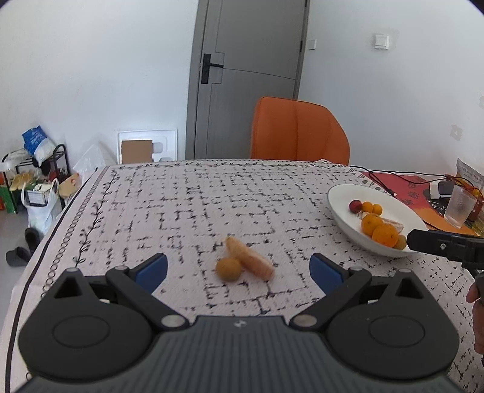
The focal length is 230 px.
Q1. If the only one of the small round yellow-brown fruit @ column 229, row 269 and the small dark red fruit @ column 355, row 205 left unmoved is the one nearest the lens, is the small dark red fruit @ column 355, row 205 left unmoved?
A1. No

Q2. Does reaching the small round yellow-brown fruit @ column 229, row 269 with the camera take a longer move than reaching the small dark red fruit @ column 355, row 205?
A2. No

